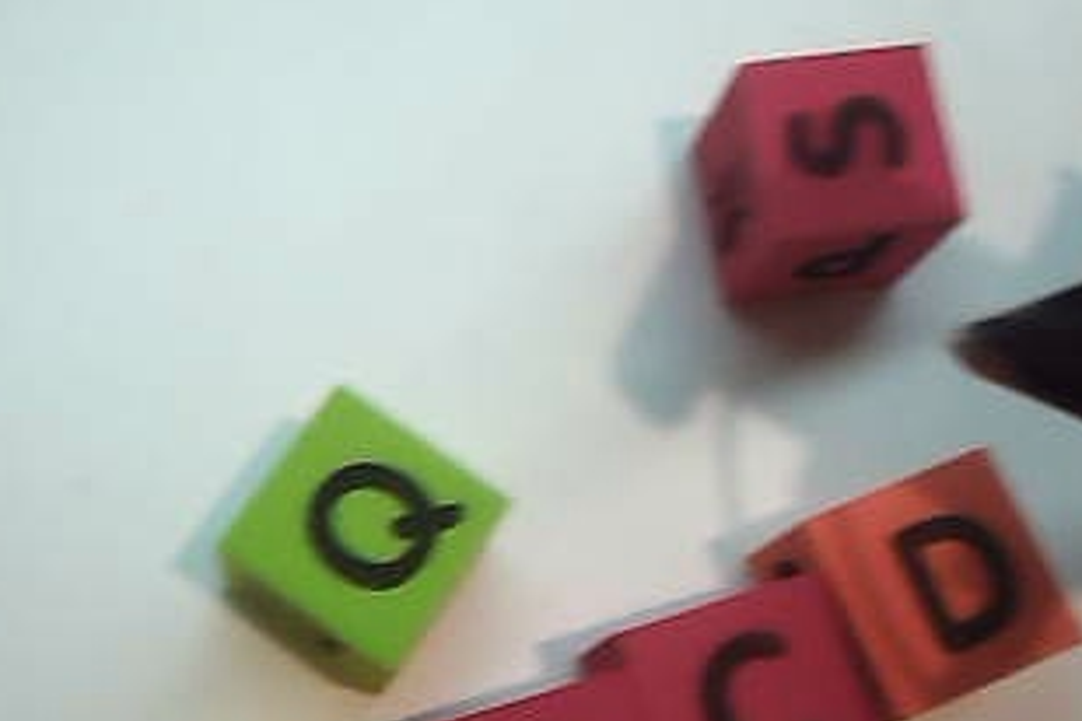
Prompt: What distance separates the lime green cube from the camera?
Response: 14.6 inches.

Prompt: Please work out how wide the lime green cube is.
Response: 2.1 inches.

